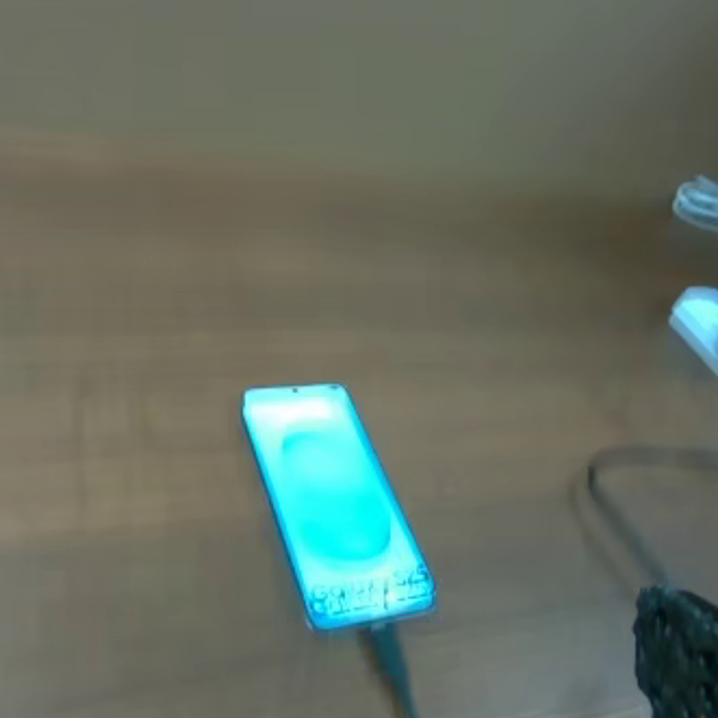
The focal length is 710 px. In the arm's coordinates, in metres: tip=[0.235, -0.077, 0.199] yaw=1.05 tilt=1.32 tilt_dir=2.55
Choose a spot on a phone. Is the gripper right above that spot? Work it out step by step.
Phone: at (361, 573)
Spot straight below the gripper: below the image
Gap right in the image: about 0.076 m
Gap up in the image: about 0.147 m
Image right, in the arm's axes = (cos(yaw), sin(yaw)) = (cos(1.05), sin(1.05)) = (0.498, 0.867)
Image up, in the arm's axes = (-sin(yaw), cos(yaw)) = (-0.867, 0.498)
Move = gap right * image right + gap up * image up = 0.076 * (0.498, 0.867) + 0.147 * (-0.867, 0.498) = (-0.090, 0.139) m
New position = tip + move = (0.235, -0.077) + (-0.090, 0.139) = (0.145, 0.062) m
Distance to move = sqrt((-0.090)^2 + 0.139^2) = 0.166 m
Lined up (within 0.02 m)? 0.166 >= 0.02, so no
